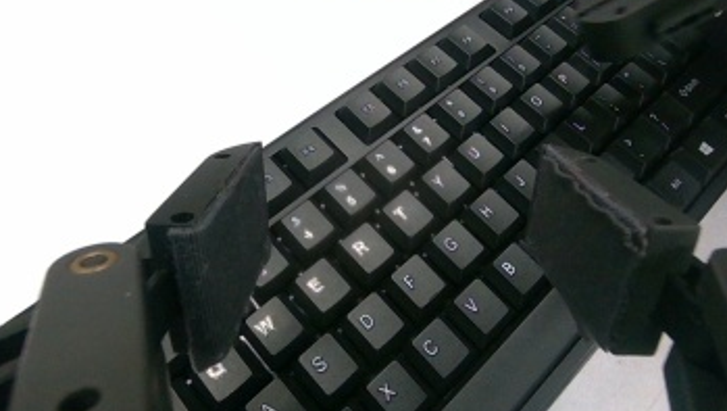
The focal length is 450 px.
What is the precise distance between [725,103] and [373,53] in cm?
15.3

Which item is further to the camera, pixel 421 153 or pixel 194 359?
pixel 421 153

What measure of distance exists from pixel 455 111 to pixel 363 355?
3.79 inches

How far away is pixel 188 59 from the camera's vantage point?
207 mm

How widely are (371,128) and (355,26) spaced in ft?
0.270

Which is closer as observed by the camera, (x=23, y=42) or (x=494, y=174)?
(x=494, y=174)

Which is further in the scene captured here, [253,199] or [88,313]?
[253,199]

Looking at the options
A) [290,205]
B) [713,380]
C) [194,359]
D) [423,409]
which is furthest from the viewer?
[290,205]

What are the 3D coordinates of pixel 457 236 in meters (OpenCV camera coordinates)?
(0.031, 0.010, 0.151)

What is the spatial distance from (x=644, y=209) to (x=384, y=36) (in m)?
0.171

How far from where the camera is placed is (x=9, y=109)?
0.618ft

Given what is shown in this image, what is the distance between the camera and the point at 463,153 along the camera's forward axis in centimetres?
16.6

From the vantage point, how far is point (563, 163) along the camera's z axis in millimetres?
96

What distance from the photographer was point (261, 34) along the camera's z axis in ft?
0.712

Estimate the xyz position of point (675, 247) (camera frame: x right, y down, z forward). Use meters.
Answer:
(0.051, 0.007, 0.072)

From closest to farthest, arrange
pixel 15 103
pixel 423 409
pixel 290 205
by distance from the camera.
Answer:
pixel 423 409 < pixel 290 205 < pixel 15 103

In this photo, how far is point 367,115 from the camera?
170 mm

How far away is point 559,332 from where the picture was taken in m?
0.142

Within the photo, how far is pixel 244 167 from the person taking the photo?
10.1 cm

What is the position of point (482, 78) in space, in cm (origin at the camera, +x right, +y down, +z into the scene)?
(4.8, -5.1, 18.2)

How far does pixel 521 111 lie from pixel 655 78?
0.213 feet

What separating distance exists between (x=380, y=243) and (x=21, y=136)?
152mm

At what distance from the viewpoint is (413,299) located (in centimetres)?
14.1
